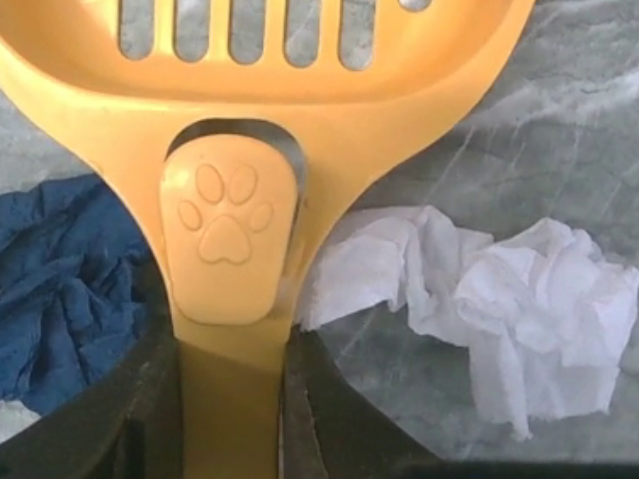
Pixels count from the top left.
Operator: Find the distance between the orange scoop at column 226, row 221 and the camera.
Robot: ~117 millimeters.
Operator: which one is more distant the spot at pixel column 286, row 333 or the spot at pixel column 582, row 272
Robot: The spot at pixel column 582, row 272.
Operator: How do the spot at pixel column 553, row 248 and the spot at pixel column 155, row 112 compare, which is closer to the camera?
Robot: The spot at pixel column 155, row 112.
Operator: Looking at this photo, what's the depth of the spot at pixel column 29, row 447?
Robot: ~81 millimeters.
Operator: Who's farther from the camera here, the spot at pixel column 145, row 199 or the spot at pixel column 36, row 180?
Robot: The spot at pixel column 36, row 180.
Operator: Kindly provide the distance between the orange scoop at column 226, row 221 and the spot at pixel column 145, row 199.
Robot: ~15 millimeters.
